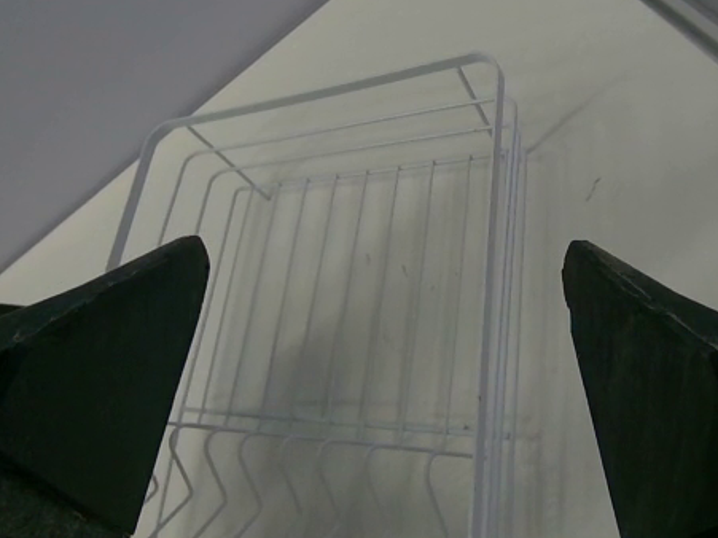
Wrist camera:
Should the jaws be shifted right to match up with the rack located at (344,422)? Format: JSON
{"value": false}

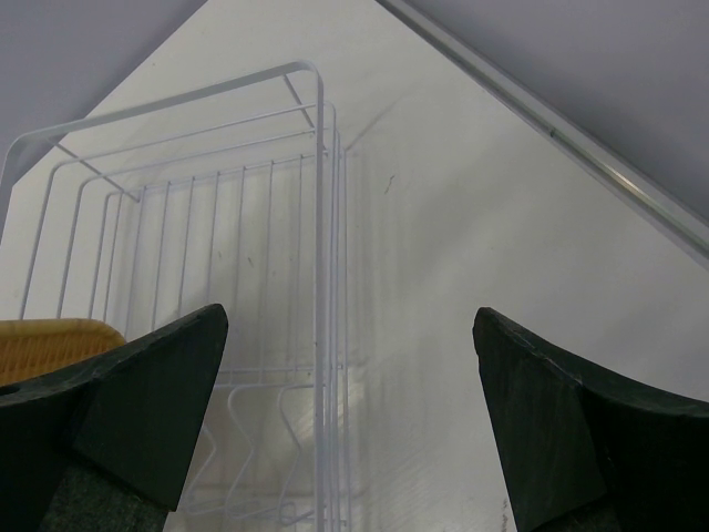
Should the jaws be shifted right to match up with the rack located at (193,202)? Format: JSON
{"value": false}

